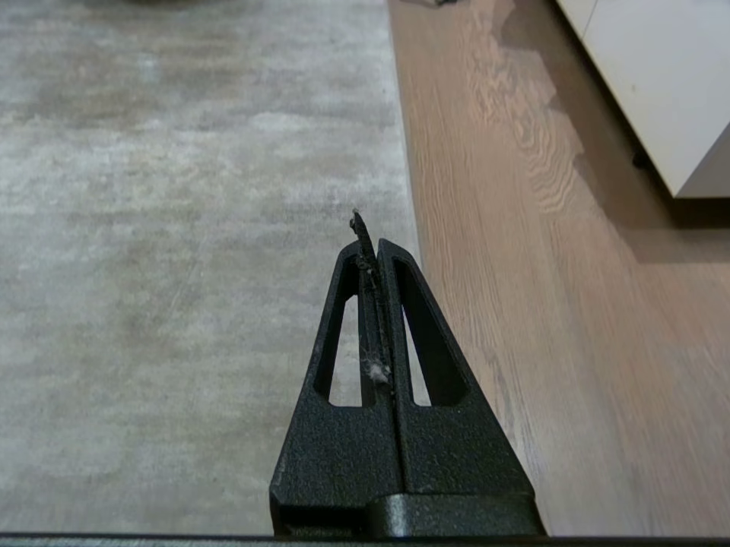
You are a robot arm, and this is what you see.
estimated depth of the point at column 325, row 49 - 1.47 m
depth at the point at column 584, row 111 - 1.32 m
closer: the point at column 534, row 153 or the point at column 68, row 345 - The point at column 68, row 345
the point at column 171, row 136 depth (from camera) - 1.20 m
